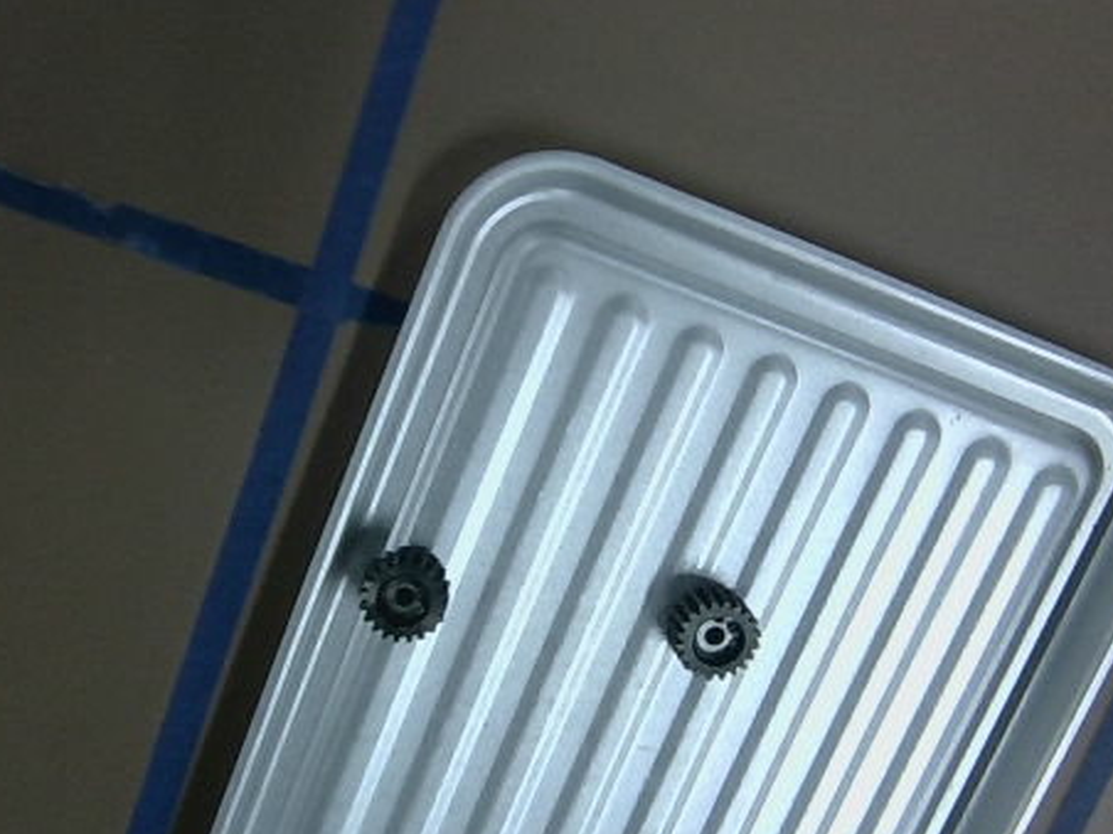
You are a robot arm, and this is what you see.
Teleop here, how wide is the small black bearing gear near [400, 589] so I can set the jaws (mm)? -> 20 millimeters.
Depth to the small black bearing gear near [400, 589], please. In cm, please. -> 25.6 centimeters.
